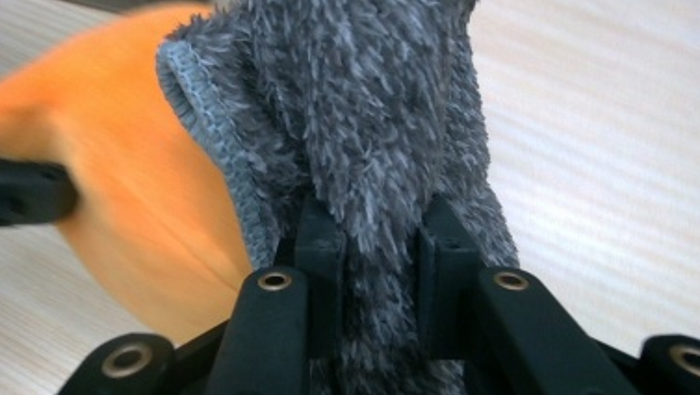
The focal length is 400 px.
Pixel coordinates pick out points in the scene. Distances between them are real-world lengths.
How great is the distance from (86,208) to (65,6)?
223 mm

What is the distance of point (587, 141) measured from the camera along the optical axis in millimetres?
239

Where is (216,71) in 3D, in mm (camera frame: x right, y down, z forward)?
(-28, -27, 84)

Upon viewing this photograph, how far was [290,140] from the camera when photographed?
0.086m

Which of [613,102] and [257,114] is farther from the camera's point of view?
[613,102]

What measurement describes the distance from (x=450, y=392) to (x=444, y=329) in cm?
1.9

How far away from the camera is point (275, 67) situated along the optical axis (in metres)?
0.083

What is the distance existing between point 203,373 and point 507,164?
8.13 inches

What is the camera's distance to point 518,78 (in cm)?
25.1

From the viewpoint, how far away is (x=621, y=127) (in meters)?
0.244

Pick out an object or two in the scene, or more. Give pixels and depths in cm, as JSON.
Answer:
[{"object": "orange plush", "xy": [138, 154], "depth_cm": 9.3}]

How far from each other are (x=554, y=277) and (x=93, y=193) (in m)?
0.206

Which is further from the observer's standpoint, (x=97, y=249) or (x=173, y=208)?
(x=97, y=249)

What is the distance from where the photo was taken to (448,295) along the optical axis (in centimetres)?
7.6

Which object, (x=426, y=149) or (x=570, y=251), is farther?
(x=570, y=251)

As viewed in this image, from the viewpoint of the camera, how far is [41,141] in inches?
4.00

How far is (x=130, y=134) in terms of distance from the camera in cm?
9.5

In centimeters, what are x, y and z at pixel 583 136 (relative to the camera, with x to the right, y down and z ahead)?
(13.7, -3.6, 24.0)
